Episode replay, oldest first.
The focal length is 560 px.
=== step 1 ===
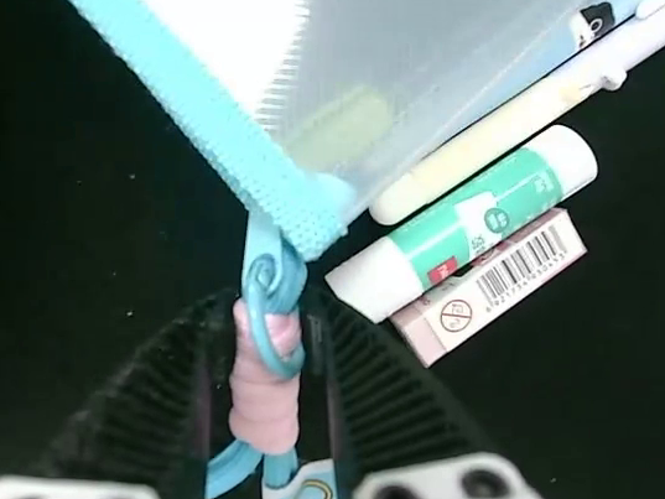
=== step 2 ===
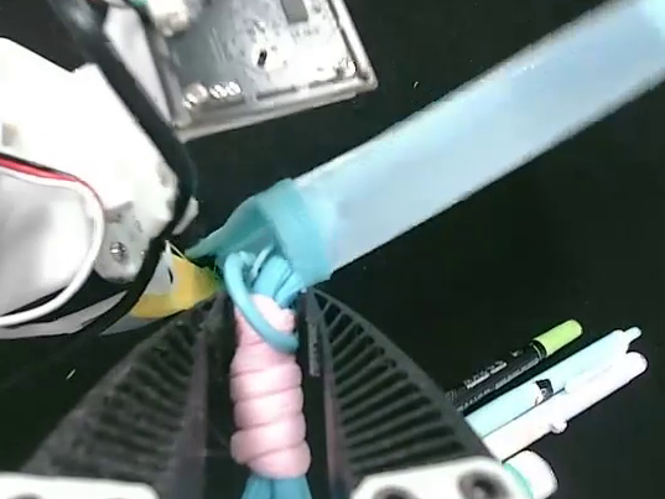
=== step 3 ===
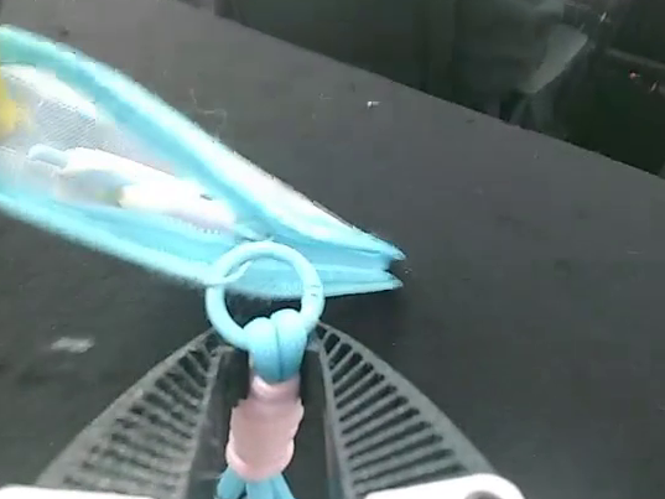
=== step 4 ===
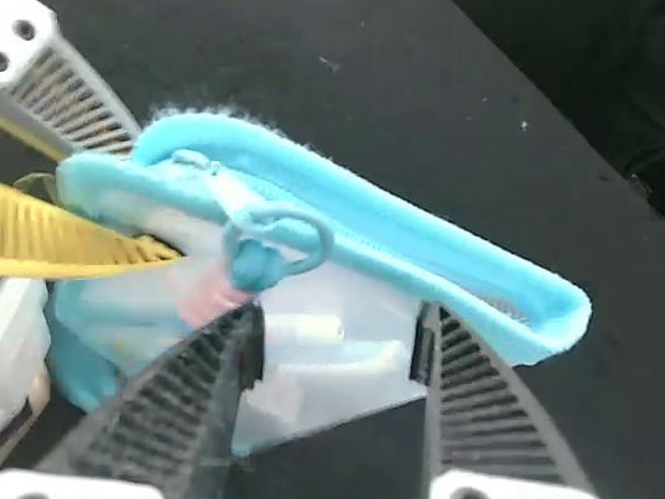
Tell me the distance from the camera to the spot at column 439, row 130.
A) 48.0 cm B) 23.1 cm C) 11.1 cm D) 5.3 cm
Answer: A)
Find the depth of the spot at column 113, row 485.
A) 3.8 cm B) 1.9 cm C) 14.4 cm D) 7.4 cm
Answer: D)
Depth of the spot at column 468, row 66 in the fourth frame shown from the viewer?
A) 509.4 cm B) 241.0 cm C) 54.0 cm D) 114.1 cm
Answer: C)
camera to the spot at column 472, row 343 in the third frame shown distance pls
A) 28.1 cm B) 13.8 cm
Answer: A)
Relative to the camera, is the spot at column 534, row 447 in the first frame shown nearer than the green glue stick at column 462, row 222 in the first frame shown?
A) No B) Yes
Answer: A)
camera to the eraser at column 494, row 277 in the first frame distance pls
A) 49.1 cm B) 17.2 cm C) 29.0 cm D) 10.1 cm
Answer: B)
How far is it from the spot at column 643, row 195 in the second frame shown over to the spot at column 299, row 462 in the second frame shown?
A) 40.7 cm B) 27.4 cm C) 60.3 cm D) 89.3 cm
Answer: B)
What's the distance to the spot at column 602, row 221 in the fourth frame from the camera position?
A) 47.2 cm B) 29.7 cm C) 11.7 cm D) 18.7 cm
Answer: A)
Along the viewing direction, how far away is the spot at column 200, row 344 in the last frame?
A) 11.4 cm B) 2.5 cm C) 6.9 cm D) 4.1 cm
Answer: A)
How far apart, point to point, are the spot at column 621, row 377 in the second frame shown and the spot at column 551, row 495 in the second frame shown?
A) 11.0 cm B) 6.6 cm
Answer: B)
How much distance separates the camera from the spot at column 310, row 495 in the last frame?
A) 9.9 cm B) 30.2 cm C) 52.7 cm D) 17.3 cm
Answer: B)
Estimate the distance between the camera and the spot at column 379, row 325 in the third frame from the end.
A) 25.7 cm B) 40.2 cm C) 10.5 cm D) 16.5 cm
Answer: A)
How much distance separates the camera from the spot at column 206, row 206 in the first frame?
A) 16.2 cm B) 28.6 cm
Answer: A)
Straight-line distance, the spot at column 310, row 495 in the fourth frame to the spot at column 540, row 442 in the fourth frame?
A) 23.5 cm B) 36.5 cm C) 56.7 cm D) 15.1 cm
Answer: A)
